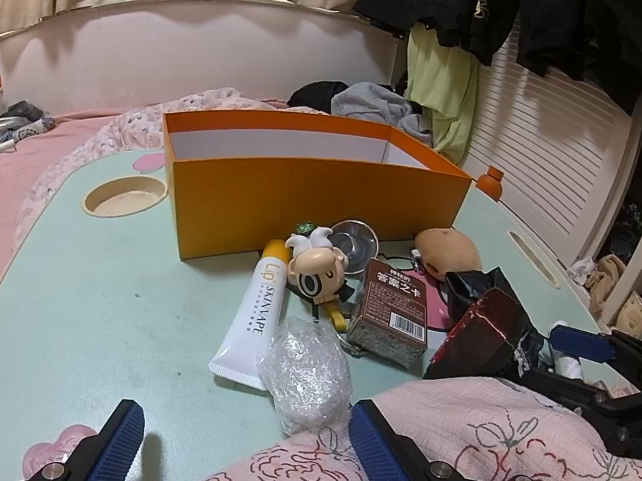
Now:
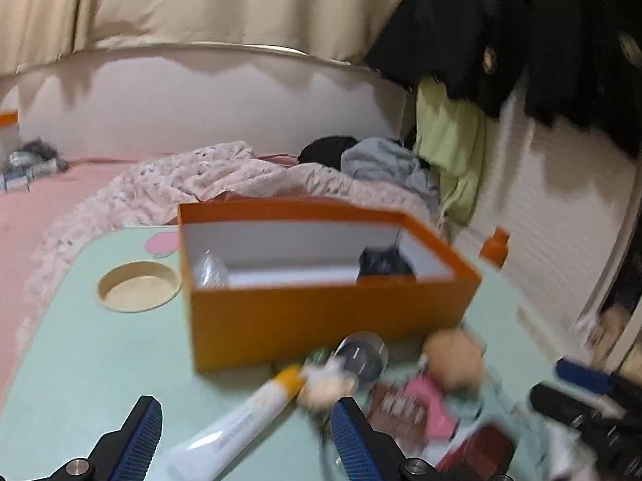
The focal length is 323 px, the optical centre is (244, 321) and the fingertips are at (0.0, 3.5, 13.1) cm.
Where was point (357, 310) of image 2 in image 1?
[344, 191]
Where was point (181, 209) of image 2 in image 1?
[166, 121]
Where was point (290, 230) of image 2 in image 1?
[277, 137]
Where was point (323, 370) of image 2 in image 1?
[309, 236]
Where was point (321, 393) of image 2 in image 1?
[307, 258]
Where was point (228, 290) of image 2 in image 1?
[211, 160]
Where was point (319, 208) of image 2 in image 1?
[305, 116]
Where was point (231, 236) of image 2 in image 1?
[217, 139]
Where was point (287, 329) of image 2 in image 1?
[273, 207]
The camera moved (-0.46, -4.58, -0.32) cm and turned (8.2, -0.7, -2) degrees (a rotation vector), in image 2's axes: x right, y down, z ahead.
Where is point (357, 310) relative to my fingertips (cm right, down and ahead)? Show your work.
Match in image 1: (344, 191)
Lens distortion: too large to triangulate
Depth: about 19.8 cm
Right of the camera: about 7.2 cm
Down from the camera: about -0.7 cm
Offset = (right, down, depth) - fingertips = (7.2, -0.7, 19.8) - (0.0, 3.5, 13.1) = (7.2, -4.2, 6.7) cm
Between the fingers? no
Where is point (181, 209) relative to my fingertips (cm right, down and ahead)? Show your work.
Match in image 1: (166, 121)
Lens distortion: too large to triangulate
Depth: about 25.2 cm
Right of the camera: about -5.3 cm
Down from the camera: about -9.3 cm
Offset = (right, down, depth) - fingertips = (-5.3, -9.3, 25.2) - (0.0, 3.5, 13.1) = (-5.3, -12.8, 12.1) cm
Between the fingers? no
